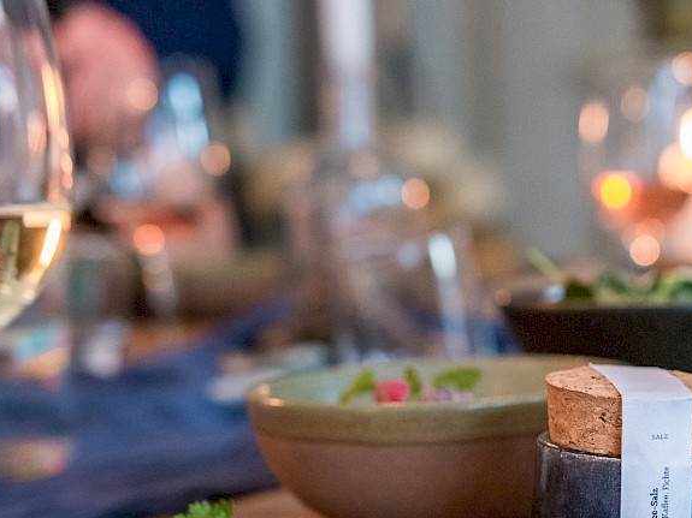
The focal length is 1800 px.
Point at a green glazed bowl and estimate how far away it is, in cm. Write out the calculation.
Location: (410, 448)
Edges: (261, 448), (533, 448)
Span in the image = 533 - 261 = 272 px
True span ≈ 11.5 cm
Distance from the camera = focal length * true span / span in the image = 1800 * 11.5 / 272 = 76.1 cm
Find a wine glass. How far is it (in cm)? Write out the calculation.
Location: (640, 148)
Edges: (631, 261), (650, 61)
Span in the image = sqrt((650 - 631)^2 + (261 - 61)^2) = 201 px
True span ≈ 15.2 cm
Distance from the camera = focal length * true span / span in the image = 1800 * 15.2 / 201 = 136.1 cm
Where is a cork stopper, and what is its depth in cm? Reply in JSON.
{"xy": [603, 410], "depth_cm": 64.8}
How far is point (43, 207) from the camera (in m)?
0.769
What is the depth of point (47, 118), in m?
0.775
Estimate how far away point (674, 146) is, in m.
1.377
